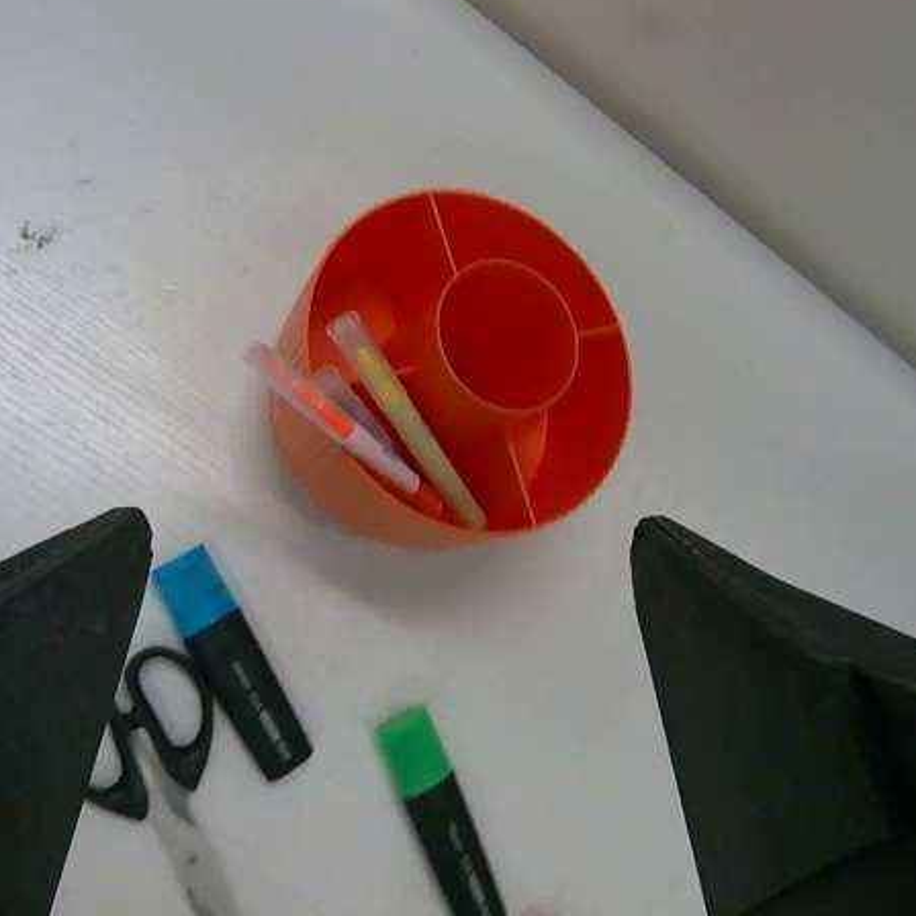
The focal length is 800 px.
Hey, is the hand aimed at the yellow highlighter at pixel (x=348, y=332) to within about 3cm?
no
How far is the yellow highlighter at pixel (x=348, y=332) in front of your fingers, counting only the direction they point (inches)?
5.0in
